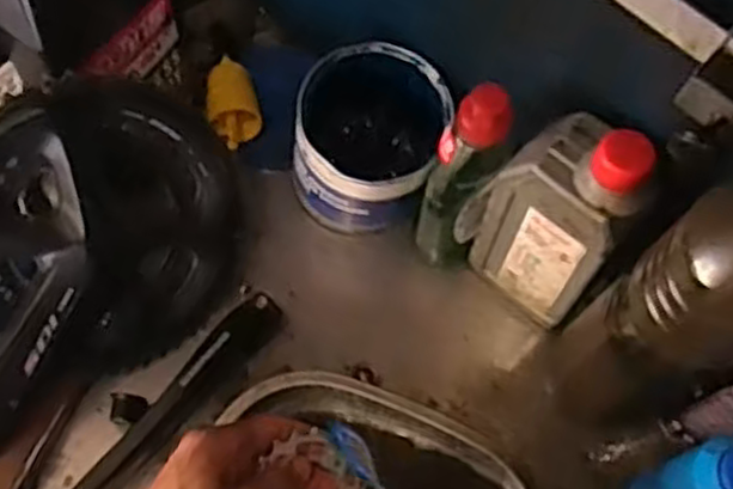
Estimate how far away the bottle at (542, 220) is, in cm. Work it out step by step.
Edge pixels: (638, 132), (511, 300)
Actual size ≈ 13.0 cm
Apparent size = √((638 - 511)² + (300 - 132)²) = 211 px
Focal length ≈ 870 px
Depth = focal length × actual size / apparent size = 870 × 13.0 / 211 = 53.6 cm
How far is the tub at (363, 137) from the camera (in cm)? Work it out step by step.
Edge pixels: (369, 41), (369, 233)
Actual size ≈ 13.7 cm
Apparent size = 233 - 41 = 192 px
Depth = focal length × actual size / apparent size = 870 × 13.7 / 192 = 62.1 cm
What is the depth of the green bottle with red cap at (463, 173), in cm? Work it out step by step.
Edge pixels: (504, 88), (425, 257)
Actual size ≈ 12.1 cm
Apparent size = √((504 - 425)² + (257 - 88)²) = 187 px
Depth = focal length × actual size / apparent size = 870 × 12.1 / 187 = 56.3 cm
